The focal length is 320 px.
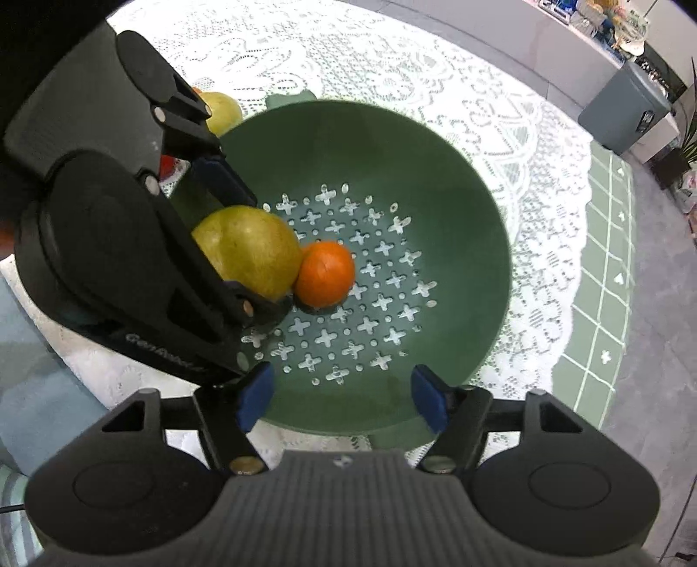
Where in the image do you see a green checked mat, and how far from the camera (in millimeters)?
(610, 271), 278 millimeters

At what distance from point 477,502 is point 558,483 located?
0.053 feet

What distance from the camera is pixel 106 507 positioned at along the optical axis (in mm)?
33

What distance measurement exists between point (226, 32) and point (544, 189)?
1.486 ft

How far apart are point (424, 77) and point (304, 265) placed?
0.962 feet

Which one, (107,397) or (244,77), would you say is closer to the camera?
(107,397)

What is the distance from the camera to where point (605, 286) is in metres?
0.272

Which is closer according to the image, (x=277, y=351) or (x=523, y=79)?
(x=277, y=351)

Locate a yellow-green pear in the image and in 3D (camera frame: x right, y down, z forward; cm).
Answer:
(248, 251), at (-4.8, -2.1, 16.1)

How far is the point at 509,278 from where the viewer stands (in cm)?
16.8

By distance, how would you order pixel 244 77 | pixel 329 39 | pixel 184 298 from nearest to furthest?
pixel 184 298
pixel 244 77
pixel 329 39

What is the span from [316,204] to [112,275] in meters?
0.207

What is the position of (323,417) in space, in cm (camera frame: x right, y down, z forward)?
(-1.0, 6.2, 15.5)

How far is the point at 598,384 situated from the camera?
243 millimetres

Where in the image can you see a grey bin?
(627,114)

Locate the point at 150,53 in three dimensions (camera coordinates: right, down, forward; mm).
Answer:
(-87, -108, 98)

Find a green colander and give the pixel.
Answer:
(458, 175)

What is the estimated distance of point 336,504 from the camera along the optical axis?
43mm

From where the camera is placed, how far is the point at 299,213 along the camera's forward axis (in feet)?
0.828

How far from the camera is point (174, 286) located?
8.5cm

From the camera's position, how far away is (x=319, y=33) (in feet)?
1.078
